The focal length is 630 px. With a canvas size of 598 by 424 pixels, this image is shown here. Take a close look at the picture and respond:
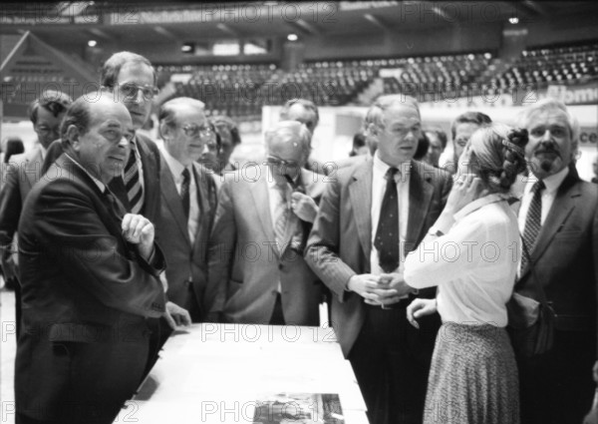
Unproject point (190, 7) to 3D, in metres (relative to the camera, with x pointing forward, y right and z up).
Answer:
(16.78, -2.88, 5.44)

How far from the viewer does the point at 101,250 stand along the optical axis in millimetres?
1623

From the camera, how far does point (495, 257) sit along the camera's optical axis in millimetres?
1943

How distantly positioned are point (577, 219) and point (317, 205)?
41.4 inches

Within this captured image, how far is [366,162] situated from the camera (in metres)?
2.65

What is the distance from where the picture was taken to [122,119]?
6.09ft

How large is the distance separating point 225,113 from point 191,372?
13.4 metres

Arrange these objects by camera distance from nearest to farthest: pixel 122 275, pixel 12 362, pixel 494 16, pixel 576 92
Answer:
1. pixel 122 275
2. pixel 12 362
3. pixel 576 92
4. pixel 494 16

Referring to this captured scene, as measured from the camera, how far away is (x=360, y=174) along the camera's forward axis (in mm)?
2598

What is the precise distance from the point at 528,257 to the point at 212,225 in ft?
4.49

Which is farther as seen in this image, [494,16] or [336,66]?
[336,66]

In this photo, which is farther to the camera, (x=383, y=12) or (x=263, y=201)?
(x=383, y=12)

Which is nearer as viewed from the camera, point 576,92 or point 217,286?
point 217,286

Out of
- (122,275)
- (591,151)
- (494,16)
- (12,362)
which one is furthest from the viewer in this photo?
(494,16)

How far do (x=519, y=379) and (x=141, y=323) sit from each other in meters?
1.39

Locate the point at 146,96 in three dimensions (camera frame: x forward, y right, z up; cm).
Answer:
(249, -60, 46)

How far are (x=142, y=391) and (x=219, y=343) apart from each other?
55cm

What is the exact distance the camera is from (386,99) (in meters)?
2.65

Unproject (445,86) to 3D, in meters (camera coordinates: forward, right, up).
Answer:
(12.19, 2.82, 2.43)

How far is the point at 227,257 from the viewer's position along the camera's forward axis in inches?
107

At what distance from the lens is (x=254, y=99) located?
14242 mm

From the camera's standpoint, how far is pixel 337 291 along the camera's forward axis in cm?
244

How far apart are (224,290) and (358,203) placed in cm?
69
